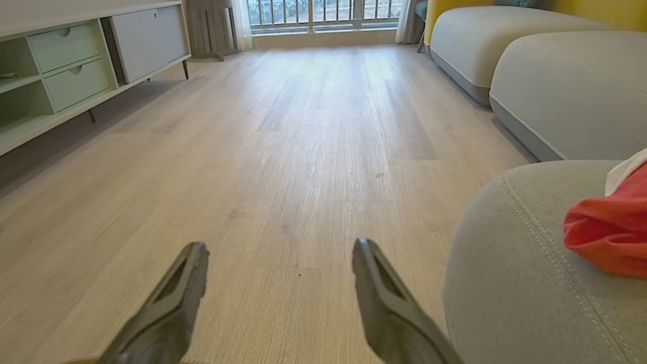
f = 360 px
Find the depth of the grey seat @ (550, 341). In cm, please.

The camera is 32.5 centimeters from the grey seat @ (550, 341).

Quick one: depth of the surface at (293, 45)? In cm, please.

Estimated at 376.0 centimeters.

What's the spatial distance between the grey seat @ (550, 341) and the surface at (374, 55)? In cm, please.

roughly 308.0 centimeters

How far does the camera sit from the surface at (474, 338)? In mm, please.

463 millimeters or so.

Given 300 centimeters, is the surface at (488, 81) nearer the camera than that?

Yes.

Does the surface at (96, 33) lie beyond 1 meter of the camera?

Yes.

